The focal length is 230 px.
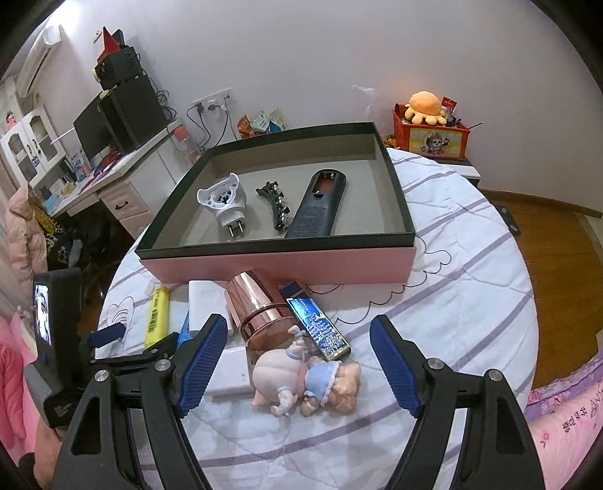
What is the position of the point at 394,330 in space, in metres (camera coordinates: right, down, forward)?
(0.043, 0.032, 0.094)

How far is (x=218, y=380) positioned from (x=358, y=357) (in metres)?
0.110

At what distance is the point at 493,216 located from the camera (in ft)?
0.679

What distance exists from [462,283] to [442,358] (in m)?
0.074

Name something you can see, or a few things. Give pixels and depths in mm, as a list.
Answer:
- dark hair clip (275, 205): 274 mm
- baby doll (309, 380): 140 mm
- shiny blue case (319, 326): 173 mm
- black remote (316, 205): 253 mm
- striped sheet (451, 302): 166 mm
- white plug adapter (224, 202): 273 mm

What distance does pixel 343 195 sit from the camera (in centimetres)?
27.7

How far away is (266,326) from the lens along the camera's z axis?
156mm

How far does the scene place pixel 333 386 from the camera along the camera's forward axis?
13.2 centimetres

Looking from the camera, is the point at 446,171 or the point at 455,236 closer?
the point at 455,236

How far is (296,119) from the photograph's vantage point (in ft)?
3.362

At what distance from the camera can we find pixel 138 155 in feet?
2.664

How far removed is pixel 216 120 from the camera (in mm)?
1044

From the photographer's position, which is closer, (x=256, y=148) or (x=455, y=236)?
(x=455, y=236)

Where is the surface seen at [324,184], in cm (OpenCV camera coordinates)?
(3.3, -9.2, 27.8)

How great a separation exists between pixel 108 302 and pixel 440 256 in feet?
1.408

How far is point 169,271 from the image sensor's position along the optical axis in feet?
0.761

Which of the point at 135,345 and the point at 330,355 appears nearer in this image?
the point at 330,355

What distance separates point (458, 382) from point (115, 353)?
32.1 centimetres
